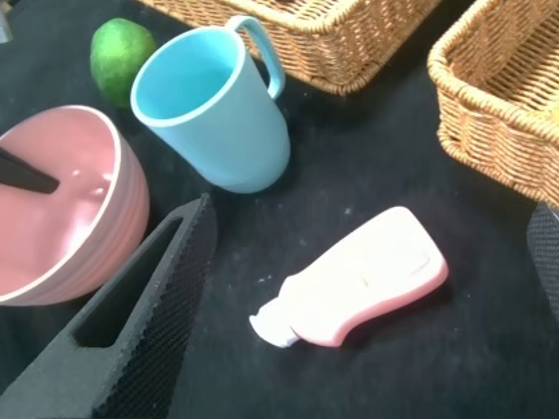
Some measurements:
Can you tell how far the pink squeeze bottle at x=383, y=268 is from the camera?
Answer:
0.241 m
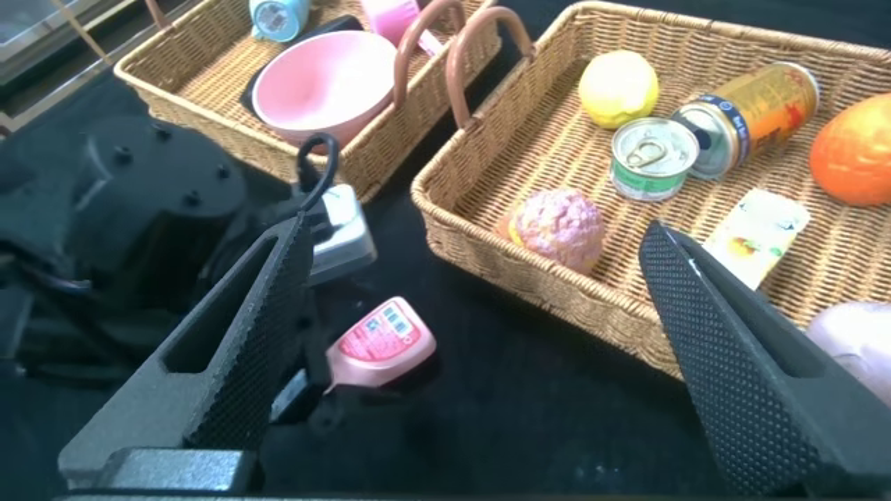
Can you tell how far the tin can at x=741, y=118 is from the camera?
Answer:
0.340 m
